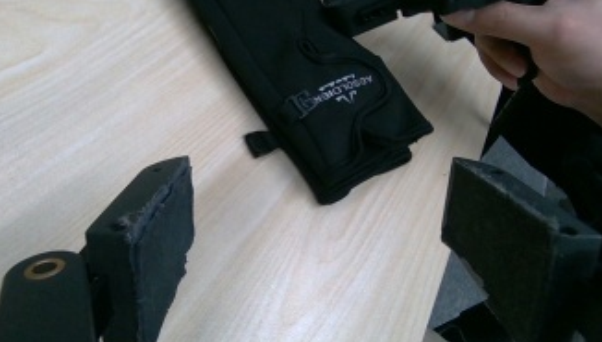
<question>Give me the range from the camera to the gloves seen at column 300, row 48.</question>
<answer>About 231 mm from the camera.</answer>
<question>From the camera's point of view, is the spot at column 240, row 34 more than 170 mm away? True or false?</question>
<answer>true</answer>
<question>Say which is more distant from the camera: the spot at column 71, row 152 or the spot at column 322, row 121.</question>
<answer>The spot at column 322, row 121 is more distant.</answer>
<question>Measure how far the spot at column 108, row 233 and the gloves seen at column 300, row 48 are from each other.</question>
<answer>That's roughly 187 mm.</answer>
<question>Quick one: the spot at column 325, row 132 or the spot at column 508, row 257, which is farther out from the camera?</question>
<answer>The spot at column 325, row 132.</answer>
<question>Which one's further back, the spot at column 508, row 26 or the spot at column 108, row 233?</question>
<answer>That would be the spot at column 508, row 26.</answer>
